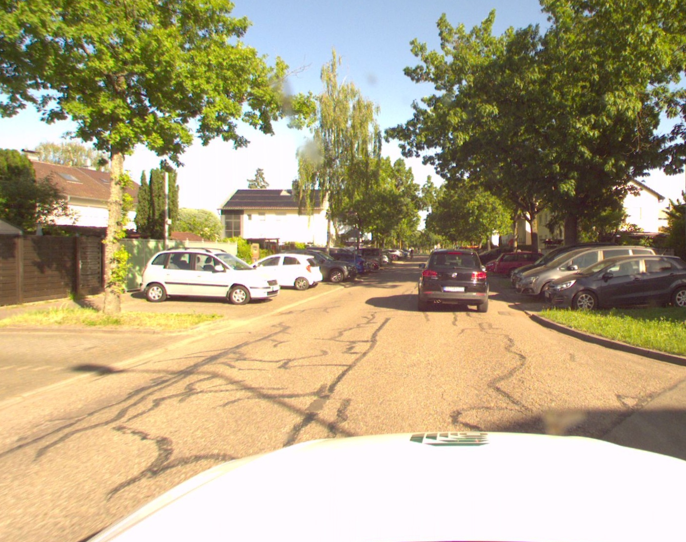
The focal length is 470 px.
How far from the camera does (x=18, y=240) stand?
14529mm

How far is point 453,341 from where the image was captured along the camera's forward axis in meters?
7.97

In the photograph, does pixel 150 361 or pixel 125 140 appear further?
pixel 125 140

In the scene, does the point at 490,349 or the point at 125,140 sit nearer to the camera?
the point at 490,349

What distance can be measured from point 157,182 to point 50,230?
5604mm

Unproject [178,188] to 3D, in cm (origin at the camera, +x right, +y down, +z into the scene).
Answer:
(-700, -367, 2318)

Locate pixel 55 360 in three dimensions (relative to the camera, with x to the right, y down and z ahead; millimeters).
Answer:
(-4202, 1310, 8377)

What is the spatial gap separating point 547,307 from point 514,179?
918cm

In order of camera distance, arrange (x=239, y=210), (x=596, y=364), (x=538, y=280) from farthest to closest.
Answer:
1. (x=239, y=210)
2. (x=538, y=280)
3. (x=596, y=364)

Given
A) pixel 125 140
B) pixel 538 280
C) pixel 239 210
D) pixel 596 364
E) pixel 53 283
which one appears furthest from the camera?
pixel 239 210

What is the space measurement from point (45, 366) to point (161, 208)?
1514 cm

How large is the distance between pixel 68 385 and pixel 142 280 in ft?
30.9

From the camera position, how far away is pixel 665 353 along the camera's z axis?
6.30 meters

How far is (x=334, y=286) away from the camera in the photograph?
23.9 metres

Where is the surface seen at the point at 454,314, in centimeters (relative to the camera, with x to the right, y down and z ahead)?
(288, 109, 1179)

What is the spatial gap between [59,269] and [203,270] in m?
3.73

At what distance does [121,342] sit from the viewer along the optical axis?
9.77 metres

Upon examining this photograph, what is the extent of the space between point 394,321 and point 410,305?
127 inches

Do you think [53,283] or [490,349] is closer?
[490,349]

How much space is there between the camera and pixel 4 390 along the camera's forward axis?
6701 mm

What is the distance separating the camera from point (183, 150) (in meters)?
13.3

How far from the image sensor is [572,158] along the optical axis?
16.1 meters

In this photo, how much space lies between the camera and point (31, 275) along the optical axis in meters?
15.1
